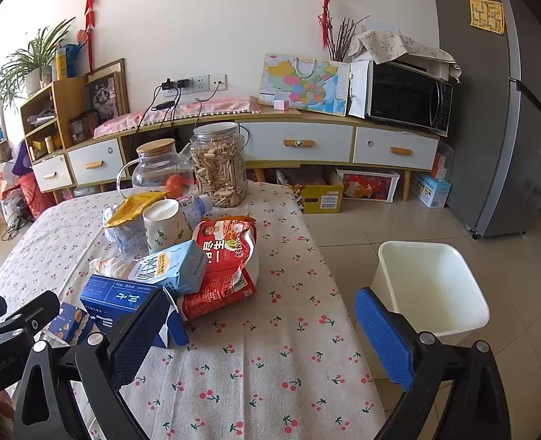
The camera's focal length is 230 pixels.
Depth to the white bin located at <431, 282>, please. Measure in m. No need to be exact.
About 0.45 meters
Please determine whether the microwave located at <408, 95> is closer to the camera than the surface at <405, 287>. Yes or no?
No
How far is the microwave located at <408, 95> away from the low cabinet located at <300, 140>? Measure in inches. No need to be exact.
About 21 inches
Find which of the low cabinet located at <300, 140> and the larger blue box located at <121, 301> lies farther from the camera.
The low cabinet
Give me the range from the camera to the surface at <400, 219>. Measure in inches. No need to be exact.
About 38 inches
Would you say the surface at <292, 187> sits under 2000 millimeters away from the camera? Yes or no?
Yes
